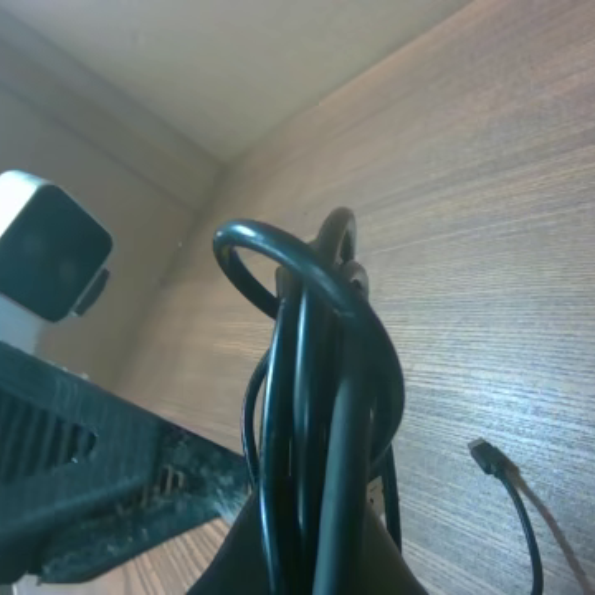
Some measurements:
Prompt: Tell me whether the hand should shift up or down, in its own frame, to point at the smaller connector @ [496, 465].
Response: Go down.

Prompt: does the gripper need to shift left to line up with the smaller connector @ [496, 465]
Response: no

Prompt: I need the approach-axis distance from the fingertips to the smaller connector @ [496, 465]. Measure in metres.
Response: Close to 0.123 metres.

